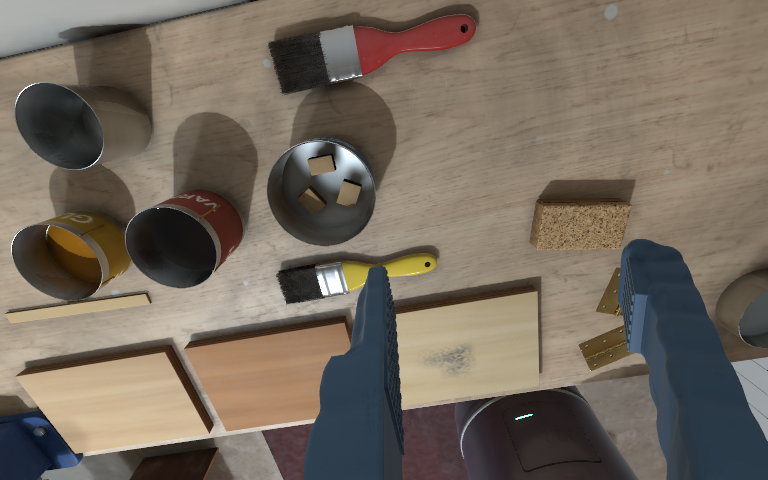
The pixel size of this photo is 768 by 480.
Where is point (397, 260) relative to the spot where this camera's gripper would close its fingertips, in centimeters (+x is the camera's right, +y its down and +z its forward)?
(1.4, -0.2, 26.6)

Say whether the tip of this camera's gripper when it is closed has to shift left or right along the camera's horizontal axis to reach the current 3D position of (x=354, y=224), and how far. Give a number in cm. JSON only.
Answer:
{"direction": "left", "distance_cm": 4.3}

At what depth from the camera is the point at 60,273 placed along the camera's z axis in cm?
45.1

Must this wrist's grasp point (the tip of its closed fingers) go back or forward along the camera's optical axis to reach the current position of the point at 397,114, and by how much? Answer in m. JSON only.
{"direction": "forward", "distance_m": 0.205}

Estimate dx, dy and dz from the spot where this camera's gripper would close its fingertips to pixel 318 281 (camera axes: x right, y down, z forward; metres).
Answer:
(-0.096, 0.028, 0.273)

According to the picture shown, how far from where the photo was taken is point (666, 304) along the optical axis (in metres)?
0.12

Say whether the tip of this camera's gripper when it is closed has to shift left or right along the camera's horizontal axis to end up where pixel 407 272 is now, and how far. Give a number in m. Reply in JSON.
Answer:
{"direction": "right", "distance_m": 0.028}

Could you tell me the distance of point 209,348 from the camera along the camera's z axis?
0.51 m

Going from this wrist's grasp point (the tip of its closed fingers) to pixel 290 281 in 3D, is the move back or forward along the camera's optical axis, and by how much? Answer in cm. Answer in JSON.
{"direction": "forward", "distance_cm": 27.4}

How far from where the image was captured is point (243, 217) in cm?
45.4

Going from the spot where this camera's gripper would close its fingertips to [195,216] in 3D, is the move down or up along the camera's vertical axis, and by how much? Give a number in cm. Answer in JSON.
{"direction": "up", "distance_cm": 5.5}

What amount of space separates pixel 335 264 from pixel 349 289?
44 millimetres

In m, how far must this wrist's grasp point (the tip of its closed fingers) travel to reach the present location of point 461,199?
0.28

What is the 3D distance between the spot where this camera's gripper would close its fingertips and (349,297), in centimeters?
31.1

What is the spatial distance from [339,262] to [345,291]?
1.77 inches

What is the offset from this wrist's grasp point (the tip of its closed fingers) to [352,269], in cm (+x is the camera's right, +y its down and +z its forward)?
(-4.8, 1.1, 26.7)

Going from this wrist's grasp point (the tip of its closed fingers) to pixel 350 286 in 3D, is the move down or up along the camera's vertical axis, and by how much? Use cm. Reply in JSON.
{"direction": "down", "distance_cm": 3.5}

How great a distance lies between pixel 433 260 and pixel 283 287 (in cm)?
21.4

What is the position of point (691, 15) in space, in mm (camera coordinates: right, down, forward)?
(335, -245, 370)

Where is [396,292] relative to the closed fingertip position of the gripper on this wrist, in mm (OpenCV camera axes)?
(14, 47, 299)
